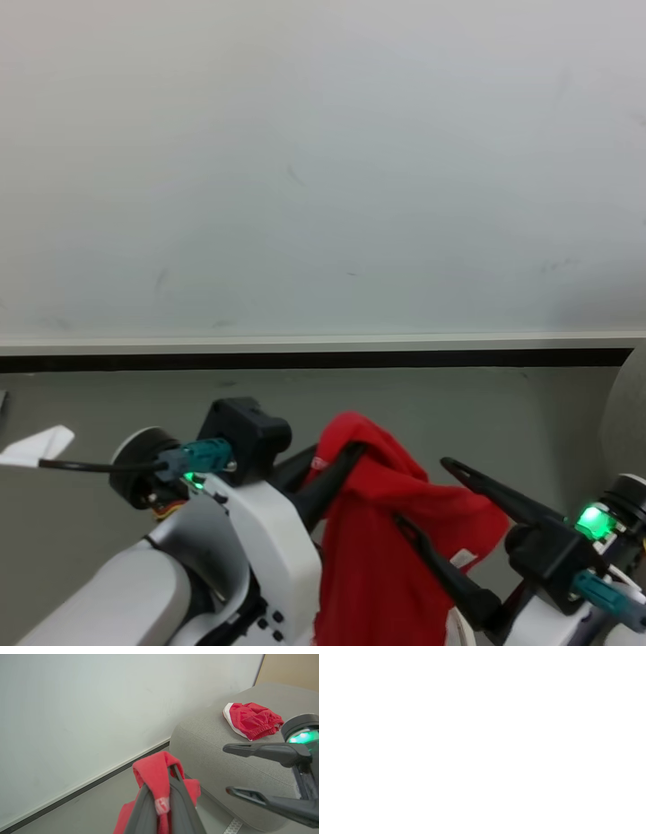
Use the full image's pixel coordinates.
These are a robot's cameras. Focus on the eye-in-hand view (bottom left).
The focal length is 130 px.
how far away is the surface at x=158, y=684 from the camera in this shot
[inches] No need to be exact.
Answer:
29 inches
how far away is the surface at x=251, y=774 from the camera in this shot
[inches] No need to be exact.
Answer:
17 inches
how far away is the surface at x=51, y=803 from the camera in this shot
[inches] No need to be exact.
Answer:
25 inches
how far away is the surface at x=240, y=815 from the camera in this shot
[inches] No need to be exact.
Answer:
20 inches
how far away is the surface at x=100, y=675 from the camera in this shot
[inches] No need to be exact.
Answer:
22 inches
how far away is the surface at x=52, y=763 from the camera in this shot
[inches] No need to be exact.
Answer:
23 inches
